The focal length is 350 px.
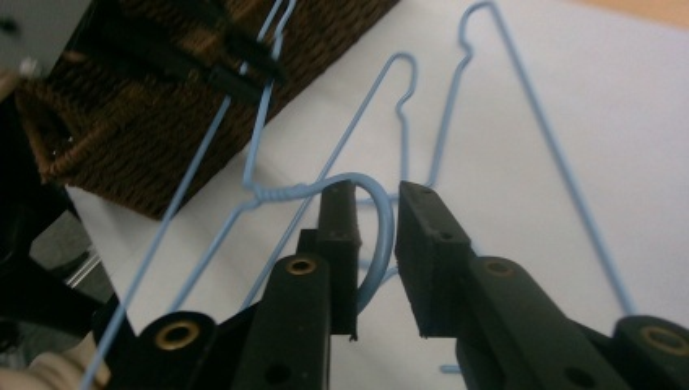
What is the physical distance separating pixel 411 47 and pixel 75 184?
1.078 feet

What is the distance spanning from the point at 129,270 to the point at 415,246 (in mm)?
363

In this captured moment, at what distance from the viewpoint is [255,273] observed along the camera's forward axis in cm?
30.7

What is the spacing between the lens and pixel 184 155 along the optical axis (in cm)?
33.5

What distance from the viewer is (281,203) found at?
329mm

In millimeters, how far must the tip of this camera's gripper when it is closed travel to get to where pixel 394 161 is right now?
205

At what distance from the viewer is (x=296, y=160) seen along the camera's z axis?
34.6cm

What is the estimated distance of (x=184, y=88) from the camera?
0.29m

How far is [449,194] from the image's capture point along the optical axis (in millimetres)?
282

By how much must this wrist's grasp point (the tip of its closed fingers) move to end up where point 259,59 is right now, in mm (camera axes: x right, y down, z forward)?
(-58, -85, 92)

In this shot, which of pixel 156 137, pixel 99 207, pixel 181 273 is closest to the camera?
pixel 156 137

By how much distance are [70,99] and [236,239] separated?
0.31 meters

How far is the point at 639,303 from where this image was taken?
213 millimetres

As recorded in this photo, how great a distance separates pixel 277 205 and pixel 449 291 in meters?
0.27

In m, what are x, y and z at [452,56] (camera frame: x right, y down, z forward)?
(0.105, -0.133, 0.340)

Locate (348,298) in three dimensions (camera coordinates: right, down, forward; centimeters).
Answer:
(0.1, 2.2, 7.5)

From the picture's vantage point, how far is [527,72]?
1.005ft

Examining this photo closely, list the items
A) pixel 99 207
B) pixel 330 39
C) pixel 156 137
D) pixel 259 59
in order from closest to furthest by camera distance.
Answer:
pixel 259 59 < pixel 156 137 < pixel 330 39 < pixel 99 207

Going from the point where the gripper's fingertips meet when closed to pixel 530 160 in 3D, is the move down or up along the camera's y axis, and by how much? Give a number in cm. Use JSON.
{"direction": "up", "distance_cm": 3.3}

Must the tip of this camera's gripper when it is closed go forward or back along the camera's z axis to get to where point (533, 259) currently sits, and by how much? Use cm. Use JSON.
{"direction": "forward", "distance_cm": 13.0}

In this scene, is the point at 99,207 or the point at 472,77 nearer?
the point at 472,77

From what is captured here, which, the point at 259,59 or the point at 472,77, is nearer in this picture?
the point at 259,59

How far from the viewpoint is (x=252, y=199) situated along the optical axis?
34.2 cm

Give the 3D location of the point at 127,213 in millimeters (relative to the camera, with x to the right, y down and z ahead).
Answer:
(-239, 22, 388)

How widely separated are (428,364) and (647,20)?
330mm

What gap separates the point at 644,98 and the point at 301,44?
0.29 m

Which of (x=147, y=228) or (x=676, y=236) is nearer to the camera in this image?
(x=676, y=236)
